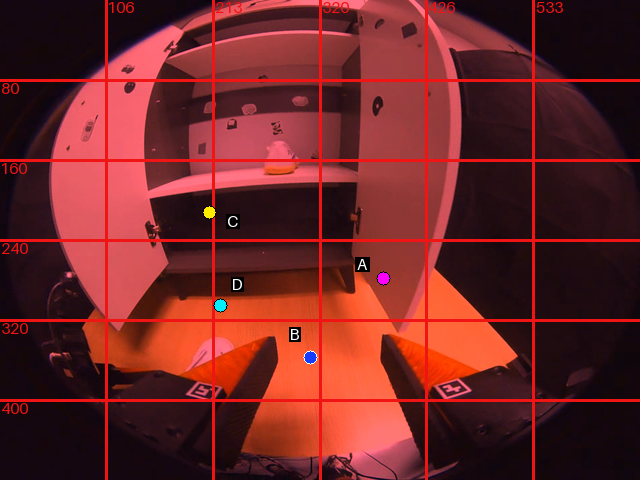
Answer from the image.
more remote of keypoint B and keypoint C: keypoint C
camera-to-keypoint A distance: 33 cm
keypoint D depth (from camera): 48 cm
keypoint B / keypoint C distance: 63 cm
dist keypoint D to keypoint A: 41 cm
